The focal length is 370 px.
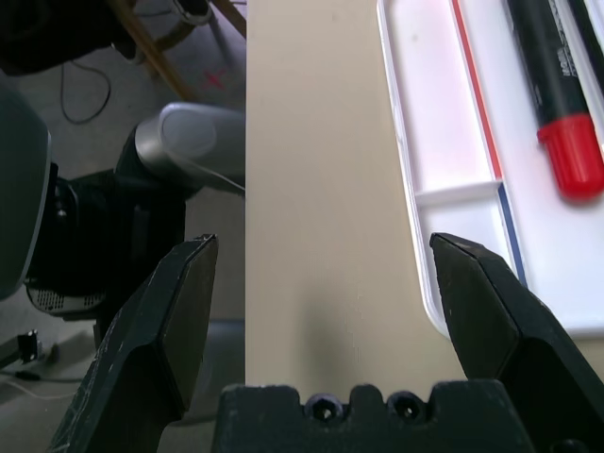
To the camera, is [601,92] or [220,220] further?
[220,220]

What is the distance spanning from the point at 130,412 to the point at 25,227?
177mm

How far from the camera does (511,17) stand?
177mm

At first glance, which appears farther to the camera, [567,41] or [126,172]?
[126,172]

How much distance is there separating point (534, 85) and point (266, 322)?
16.2 cm

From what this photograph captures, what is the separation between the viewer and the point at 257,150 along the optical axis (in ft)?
0.69

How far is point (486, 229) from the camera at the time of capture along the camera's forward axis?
156mm

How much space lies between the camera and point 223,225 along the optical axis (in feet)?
3.44

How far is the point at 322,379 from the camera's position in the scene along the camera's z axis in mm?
161

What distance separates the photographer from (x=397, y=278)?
16.4 cm

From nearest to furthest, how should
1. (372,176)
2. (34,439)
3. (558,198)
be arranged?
(558,198) < (372,176) < (34,439)

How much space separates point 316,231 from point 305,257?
14 millimetres

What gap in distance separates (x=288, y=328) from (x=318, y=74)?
5.59 inches

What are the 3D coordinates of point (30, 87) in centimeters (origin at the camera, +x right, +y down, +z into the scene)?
(-108.8, -56.9, 150.2)

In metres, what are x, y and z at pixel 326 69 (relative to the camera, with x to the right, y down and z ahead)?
(0.017, -0.090, 0.212)

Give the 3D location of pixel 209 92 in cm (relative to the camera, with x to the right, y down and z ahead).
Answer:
(-27.4, -42.5, 117.2)

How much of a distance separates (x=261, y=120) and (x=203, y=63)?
3.760 feet

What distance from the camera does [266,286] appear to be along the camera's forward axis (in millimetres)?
183

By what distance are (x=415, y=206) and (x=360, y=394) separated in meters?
0.12

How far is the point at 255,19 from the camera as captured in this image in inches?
9.38

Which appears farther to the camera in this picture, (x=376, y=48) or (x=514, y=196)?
(x=376, y=48)

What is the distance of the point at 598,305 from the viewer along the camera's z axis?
134mm

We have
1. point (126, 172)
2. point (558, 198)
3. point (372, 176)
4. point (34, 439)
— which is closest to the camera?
point (558, 198)
